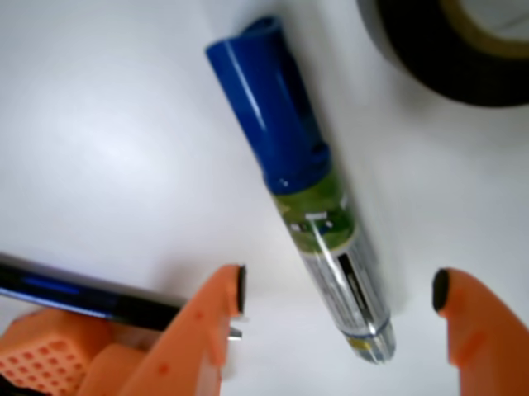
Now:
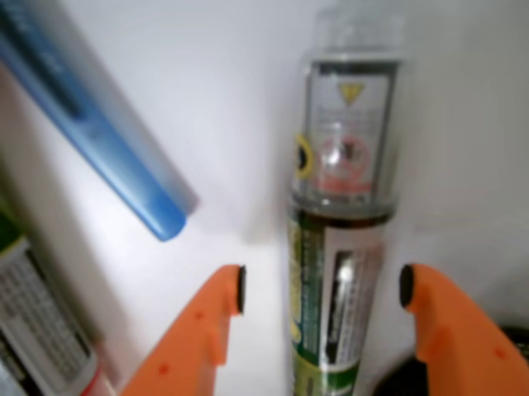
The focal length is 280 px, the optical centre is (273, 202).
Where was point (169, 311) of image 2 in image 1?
out of view
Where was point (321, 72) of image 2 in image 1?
moved
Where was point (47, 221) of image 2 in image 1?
out of view
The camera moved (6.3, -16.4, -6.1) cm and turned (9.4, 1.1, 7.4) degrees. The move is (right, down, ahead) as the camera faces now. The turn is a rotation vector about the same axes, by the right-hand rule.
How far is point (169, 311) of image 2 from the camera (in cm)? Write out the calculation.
In image 1: out of view, so can't triangulate
Depth by eye ≈ 8.2 cm
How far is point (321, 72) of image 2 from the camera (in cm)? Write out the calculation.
In image 1: it moved, so can't triangulate
Depth by eye ≈ 5.0 cm
